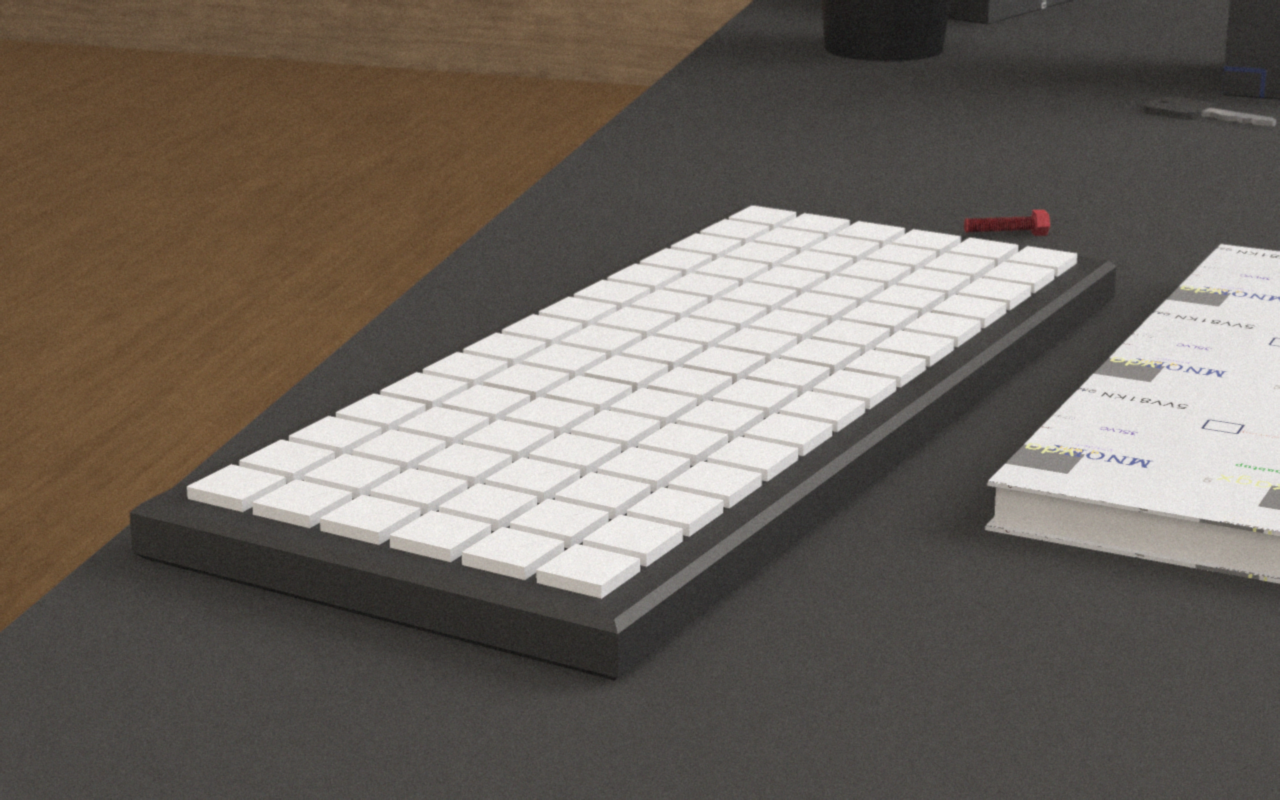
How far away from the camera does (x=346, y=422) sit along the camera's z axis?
59.8 cm

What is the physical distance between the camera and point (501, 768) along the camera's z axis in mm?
467

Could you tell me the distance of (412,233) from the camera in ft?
11.391

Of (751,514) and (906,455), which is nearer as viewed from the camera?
(751,514)

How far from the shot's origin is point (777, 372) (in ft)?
2.079

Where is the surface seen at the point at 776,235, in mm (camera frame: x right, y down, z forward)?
(42, -51, 756)

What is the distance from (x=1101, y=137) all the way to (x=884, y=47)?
0.521ft

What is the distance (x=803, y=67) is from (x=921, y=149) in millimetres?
153

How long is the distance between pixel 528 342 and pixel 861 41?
466 millimetres

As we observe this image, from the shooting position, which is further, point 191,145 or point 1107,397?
point 191,145

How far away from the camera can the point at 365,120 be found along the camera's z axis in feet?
13.551

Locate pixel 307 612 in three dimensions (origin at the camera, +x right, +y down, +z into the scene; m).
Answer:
(-0.073, 0.047, 0.534)

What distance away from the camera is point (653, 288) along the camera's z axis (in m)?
0.707

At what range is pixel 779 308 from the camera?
693 mm

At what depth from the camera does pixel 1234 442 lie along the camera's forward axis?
23.54 inches

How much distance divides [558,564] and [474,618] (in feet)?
0.069

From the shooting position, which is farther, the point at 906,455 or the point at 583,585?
the point at 906,455
